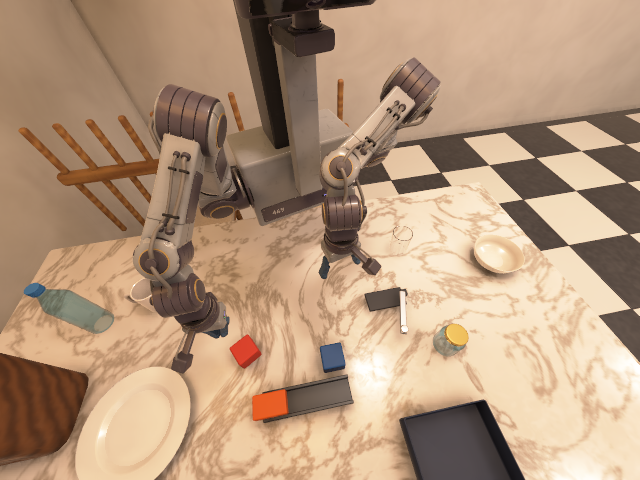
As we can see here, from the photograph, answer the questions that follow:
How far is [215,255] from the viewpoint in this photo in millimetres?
937

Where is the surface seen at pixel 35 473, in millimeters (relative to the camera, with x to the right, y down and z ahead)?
(-657, 539, 579)

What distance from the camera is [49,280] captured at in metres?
0.901

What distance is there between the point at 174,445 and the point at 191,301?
45.5 centimetres

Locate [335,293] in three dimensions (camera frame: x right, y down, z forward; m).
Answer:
(0.051, 0.175, 0.822)

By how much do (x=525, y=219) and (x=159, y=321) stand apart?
252.3 cm

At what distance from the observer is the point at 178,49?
6.004 ft

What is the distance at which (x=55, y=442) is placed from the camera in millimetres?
589

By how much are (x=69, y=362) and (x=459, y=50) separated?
3125mm

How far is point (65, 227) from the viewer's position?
49.91 inches

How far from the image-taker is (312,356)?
27.86 inches

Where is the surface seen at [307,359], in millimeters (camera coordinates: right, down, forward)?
(-35, 335, 704)

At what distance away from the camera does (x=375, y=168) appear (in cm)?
250.6

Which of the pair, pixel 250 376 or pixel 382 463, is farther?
pixel 250 376

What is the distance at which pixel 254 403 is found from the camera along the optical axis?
59.4 cm

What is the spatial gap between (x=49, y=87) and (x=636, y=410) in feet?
8.480

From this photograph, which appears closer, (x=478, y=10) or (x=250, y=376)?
(x=250, y=376)

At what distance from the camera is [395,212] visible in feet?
3.385

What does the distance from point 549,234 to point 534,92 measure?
1700 millimetres

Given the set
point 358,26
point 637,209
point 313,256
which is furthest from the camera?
point 637,209

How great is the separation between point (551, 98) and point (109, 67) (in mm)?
4114

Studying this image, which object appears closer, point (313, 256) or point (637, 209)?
point (313, 256)

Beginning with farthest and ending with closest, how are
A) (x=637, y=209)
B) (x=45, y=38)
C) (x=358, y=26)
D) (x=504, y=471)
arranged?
(x=637, y=209), (x=358, y=26), (x=45, y=38), (x=504, y=471)
